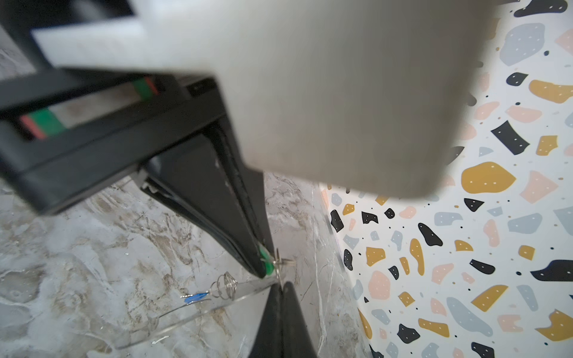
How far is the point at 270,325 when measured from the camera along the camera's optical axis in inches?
2.63

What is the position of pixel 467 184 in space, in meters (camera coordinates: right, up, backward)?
(0.349, -0.013, -0.375)

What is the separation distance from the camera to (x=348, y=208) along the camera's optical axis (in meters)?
0.561

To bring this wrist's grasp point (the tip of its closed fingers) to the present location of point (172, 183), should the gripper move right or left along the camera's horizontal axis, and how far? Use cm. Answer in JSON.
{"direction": "left", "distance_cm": 3.5}

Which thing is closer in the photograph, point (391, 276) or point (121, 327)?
point (121, 327)

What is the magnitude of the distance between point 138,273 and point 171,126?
0.962 ft

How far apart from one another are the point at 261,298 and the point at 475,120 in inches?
19.62

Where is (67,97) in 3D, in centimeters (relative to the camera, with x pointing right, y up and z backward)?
(-5.4, 1.9, -5.1)

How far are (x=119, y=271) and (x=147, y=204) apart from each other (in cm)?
9.3

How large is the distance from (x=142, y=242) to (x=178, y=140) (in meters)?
0.295

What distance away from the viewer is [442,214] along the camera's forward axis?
1.308 ft

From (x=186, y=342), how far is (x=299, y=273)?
227 millimetres

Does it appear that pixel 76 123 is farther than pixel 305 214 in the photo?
No

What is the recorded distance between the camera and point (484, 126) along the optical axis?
1.199ft

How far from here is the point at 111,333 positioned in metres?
0.230

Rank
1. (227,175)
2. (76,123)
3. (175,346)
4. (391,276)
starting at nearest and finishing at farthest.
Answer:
1. (76,123)
2. (227,175)
3. (175,346)
4. (391,276)

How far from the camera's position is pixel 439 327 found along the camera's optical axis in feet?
1.256

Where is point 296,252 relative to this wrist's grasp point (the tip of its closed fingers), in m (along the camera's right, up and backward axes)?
(0.034, -0.106, -0.351)

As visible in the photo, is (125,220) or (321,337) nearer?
(125,220)

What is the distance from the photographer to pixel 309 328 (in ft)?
1.243

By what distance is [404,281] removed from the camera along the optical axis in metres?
0.436

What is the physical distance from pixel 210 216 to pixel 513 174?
486 millimetres

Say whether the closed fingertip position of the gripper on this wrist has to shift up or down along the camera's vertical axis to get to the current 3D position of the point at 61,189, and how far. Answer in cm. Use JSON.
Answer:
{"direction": "up", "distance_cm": 4.8}

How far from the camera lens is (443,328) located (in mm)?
378

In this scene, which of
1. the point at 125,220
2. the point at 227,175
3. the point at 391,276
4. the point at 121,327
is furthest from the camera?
the point at 391,276

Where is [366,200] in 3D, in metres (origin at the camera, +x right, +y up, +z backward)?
(0.221, -0.057, -0.521)

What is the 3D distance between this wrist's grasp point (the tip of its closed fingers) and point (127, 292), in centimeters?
26.6
